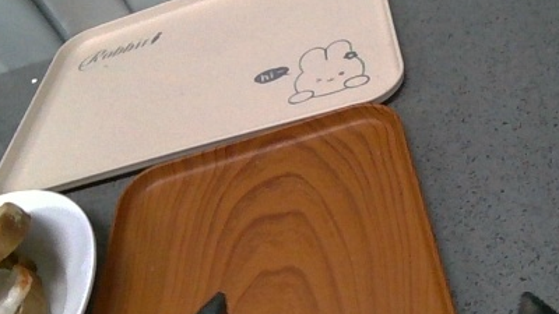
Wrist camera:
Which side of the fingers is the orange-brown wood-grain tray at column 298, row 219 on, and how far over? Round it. 0.02 m to the left
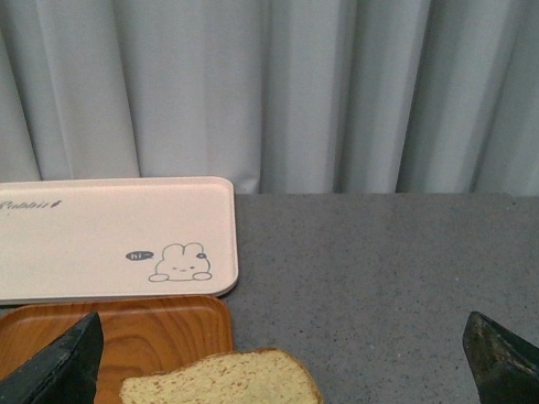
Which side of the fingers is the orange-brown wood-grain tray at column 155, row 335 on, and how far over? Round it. 0.09 m to the left
